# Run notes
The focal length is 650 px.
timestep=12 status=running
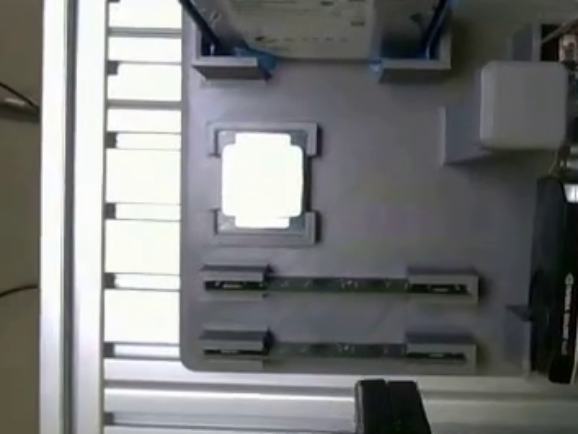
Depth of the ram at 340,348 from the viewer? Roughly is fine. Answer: It's 0.35 m away.
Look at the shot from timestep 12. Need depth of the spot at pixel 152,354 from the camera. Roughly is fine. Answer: Approximately 0.37 m.
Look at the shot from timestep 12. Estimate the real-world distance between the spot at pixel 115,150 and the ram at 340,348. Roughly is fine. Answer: 0.17 m or so.
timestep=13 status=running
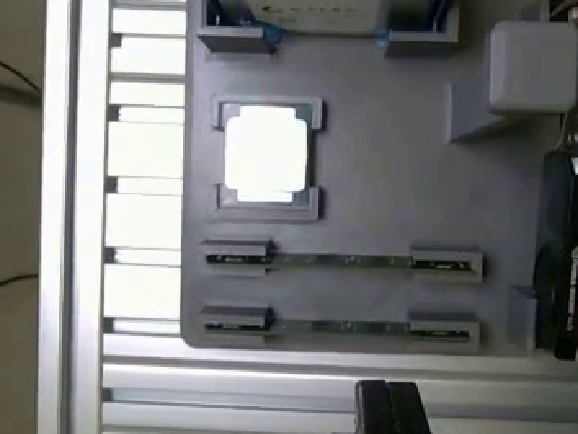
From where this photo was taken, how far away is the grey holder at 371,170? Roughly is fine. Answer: Looks like 0.34 m.
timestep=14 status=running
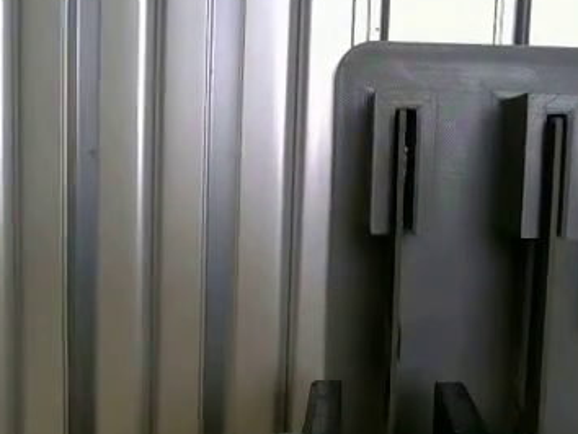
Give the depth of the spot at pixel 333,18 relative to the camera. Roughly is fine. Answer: I'd say 0.18 m.
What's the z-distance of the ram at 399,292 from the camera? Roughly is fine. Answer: Approximately 0.18 m.
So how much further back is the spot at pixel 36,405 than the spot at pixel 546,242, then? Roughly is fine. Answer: The spot at pixel 36,405 is farther by 0.04 m.
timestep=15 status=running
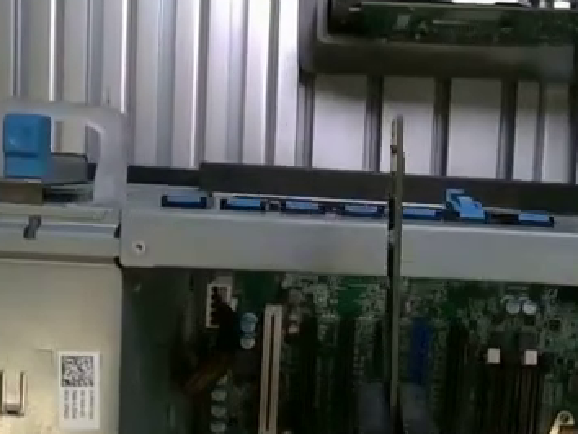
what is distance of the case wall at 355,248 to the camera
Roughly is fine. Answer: Depth: 0.20 m.
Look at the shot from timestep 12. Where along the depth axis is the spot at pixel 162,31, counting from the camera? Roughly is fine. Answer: 0.36 m from the camera.
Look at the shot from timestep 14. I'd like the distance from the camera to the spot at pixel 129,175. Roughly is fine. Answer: Maybe 0.19 m.
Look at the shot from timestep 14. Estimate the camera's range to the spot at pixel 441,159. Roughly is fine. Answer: Roughly 0.17 m.
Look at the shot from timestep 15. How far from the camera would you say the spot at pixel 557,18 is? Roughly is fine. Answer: 0.29 m.
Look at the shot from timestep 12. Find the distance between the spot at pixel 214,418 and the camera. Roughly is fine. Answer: It's about 0.37 m away.
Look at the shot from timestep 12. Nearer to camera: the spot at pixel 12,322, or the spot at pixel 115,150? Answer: The closer one is the spot at pixel 115,150.
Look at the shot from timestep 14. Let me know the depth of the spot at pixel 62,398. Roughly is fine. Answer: Estimated at 0.19 m.
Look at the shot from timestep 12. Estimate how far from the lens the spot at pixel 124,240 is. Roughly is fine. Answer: About 0.37 m.
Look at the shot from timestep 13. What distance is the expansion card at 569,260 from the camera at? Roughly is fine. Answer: The depth is 0.27 m.
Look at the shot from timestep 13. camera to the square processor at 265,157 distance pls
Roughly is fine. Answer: Looks like 0.34 m.
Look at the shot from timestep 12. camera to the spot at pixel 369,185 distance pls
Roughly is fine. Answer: 0.35 m, roughly.
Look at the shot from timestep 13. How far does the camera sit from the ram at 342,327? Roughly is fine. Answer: It's roughly 0.35 m from the lens.
